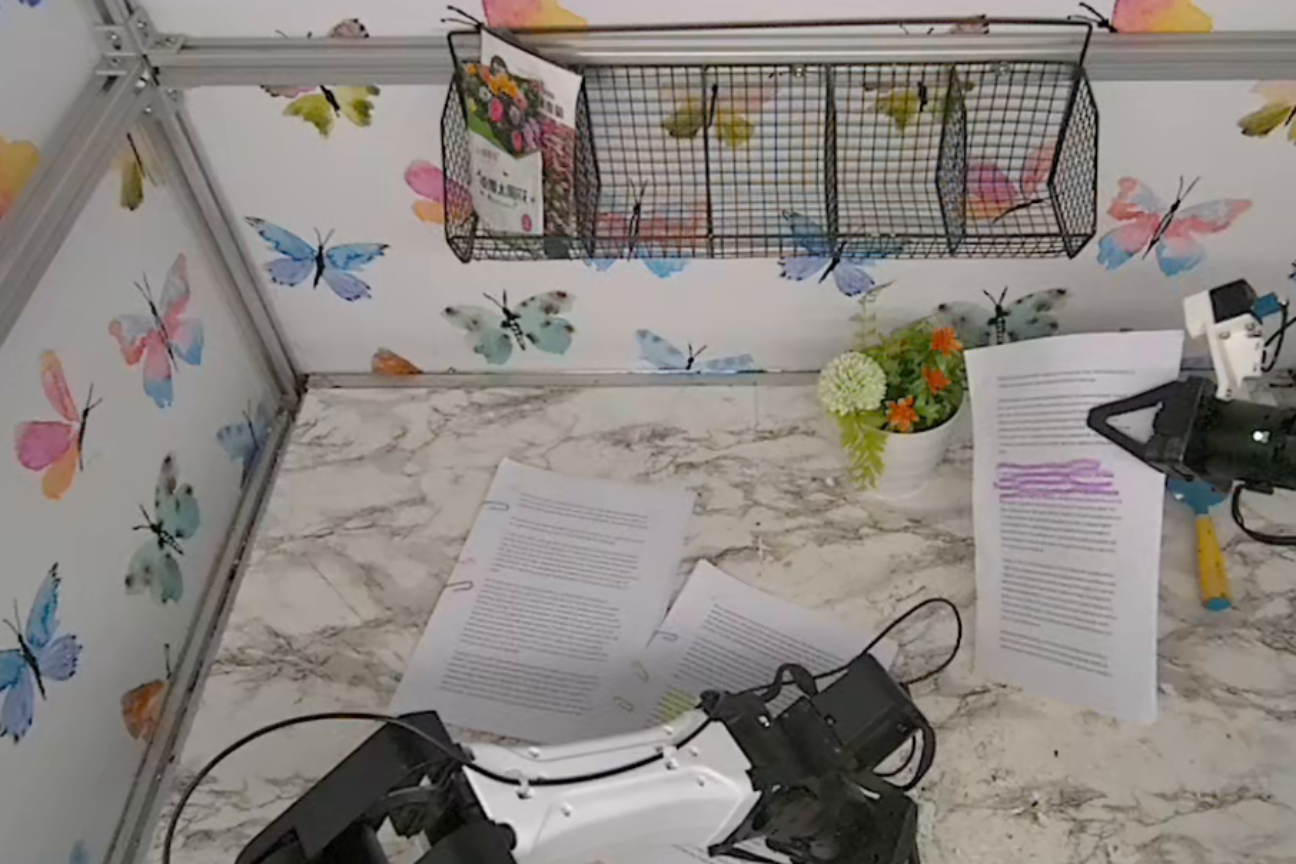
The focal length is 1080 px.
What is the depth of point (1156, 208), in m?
1.108
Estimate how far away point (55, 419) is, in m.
0.893
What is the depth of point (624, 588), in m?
1.049
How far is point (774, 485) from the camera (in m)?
1.137
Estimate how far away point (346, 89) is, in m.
0.995
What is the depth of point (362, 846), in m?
0.498
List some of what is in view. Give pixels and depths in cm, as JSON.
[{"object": "black wire basket", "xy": [884, 135], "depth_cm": 98.7}, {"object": "seed packet in basket", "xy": [514, 105], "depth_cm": 90.1}]
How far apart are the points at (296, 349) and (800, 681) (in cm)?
81.7
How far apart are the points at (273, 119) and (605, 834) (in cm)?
79.9
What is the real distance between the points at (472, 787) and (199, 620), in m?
0.742
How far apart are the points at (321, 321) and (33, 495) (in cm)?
39.3
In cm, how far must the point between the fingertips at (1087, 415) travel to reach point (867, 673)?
30.3
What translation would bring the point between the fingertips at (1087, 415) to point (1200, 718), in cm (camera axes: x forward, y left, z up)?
12.3, -14.0, -26.5
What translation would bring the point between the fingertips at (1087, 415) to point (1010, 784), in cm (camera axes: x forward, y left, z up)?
8.1, 4.1, -31.3
